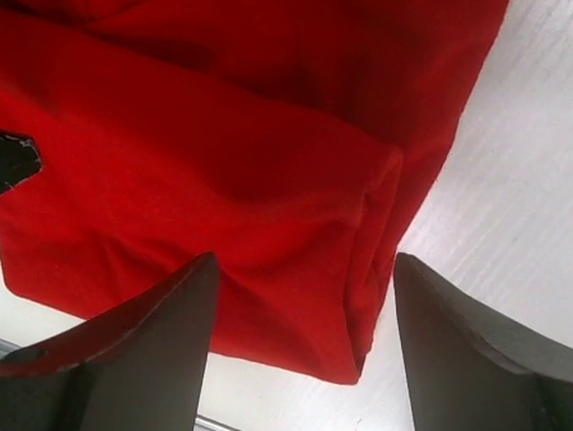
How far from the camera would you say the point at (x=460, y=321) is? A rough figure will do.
9 cm.
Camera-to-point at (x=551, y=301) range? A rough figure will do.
23 cm.
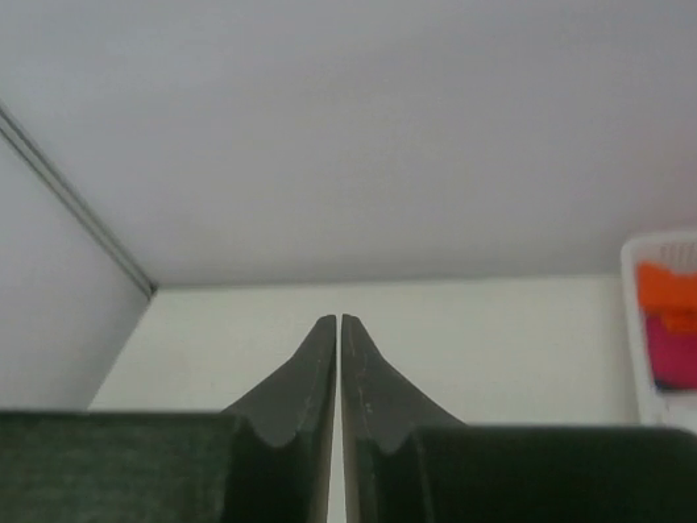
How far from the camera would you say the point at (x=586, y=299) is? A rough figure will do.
79 cm.
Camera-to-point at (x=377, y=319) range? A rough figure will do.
89 cm.
